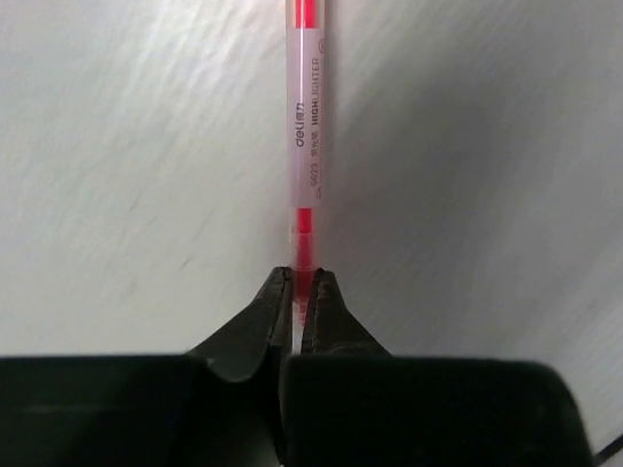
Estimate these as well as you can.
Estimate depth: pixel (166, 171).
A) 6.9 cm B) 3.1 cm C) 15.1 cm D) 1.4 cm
C) 15.1 cm
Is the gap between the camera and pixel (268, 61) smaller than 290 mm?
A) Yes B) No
A) Yes
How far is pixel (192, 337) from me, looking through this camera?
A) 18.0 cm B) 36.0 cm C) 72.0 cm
A) 18.0 cm
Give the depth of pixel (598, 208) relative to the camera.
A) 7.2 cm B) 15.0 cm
B) 15.0 cm
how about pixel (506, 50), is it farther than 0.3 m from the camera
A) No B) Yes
A) No
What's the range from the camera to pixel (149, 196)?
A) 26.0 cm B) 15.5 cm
B) 15.5 cm
